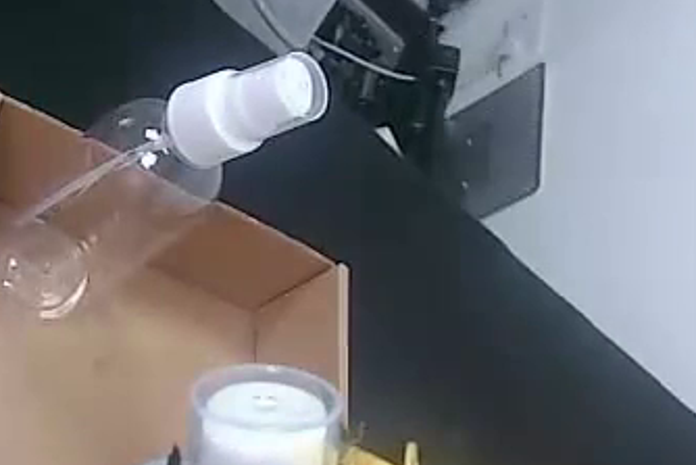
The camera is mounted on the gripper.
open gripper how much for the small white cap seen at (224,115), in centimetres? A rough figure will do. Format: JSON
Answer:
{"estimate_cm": 2}
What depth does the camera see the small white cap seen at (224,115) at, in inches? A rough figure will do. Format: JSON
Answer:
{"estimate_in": 10}
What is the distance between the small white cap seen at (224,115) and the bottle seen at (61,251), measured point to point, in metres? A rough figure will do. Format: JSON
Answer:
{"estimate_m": 0.10}
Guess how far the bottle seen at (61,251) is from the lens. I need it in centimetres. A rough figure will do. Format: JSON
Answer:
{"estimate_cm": 32}
